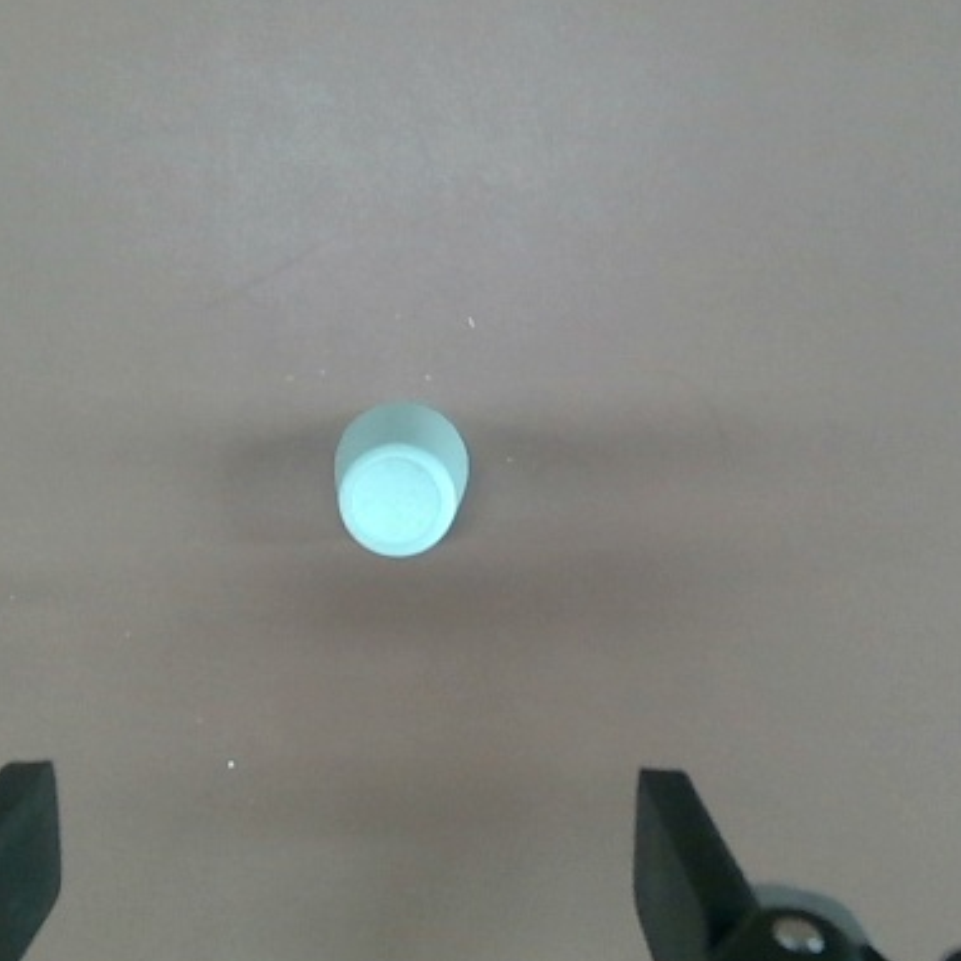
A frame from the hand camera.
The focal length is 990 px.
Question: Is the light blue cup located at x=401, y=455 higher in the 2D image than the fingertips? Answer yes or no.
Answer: yes

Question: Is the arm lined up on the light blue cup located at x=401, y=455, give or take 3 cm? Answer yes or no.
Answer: yes

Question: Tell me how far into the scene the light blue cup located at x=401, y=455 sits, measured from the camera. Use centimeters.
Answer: approx. 46.8 cm

